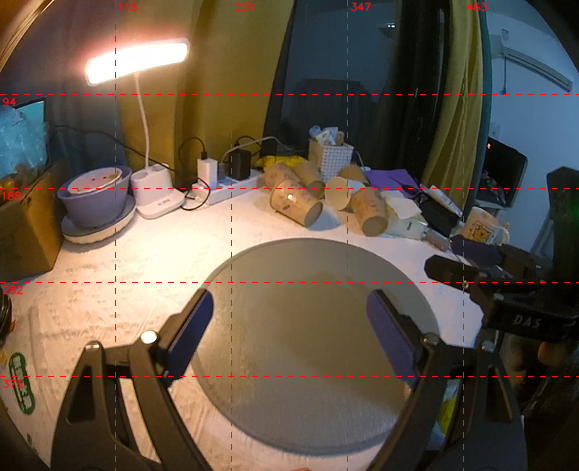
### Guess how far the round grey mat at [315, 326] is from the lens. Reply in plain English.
It's about 23.0 cm away.

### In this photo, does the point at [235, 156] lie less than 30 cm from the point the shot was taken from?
No

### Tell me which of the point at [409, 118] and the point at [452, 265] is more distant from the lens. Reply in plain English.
The point at [409, 118] sits farther back.

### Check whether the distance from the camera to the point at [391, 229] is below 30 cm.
No

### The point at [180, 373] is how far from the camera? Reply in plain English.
Looks like 7.0 cm.

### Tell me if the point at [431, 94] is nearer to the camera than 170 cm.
Yes

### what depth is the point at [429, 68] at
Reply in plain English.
72.2 cm, roughly.

